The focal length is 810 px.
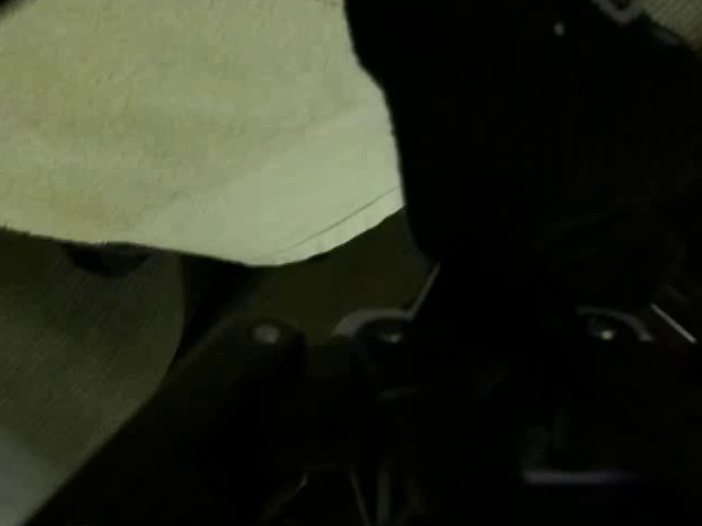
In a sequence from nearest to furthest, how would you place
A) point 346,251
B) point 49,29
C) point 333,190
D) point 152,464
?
point 152,464 → point 49,29 → point 333,190 → point 346,251

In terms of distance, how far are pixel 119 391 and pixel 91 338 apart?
52 millimetres

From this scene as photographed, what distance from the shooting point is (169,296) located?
2.397ft

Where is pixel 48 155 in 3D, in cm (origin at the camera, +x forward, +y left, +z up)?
(41.4, 15.7, 5.6)

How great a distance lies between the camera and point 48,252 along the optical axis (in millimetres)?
684

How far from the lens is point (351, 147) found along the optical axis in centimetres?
51.4

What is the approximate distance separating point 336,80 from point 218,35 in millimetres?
84

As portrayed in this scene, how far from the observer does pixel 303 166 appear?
1.633 ft

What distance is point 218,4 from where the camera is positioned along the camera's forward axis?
1.329ft

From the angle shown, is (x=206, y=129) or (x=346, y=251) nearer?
(x=206, y=129)

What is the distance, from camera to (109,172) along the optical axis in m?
0.432

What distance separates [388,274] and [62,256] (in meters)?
0.283

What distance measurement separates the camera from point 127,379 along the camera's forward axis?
70.0 centimetres

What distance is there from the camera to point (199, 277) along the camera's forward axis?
77.2 centimetres

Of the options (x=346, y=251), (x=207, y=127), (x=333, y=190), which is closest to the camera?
(x=207, y=127)

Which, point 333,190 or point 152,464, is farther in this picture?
point 333,190

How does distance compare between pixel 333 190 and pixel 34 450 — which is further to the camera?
pixel 34 450

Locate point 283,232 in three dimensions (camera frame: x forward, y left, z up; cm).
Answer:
(52.2, 4.4, 2.0)

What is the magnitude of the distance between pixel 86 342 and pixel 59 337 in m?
0.023

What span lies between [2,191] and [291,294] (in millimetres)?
357

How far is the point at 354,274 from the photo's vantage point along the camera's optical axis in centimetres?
73.0

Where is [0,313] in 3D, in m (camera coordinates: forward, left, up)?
(0.670, 0.291, -0.041)

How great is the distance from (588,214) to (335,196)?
40.6 centimetres
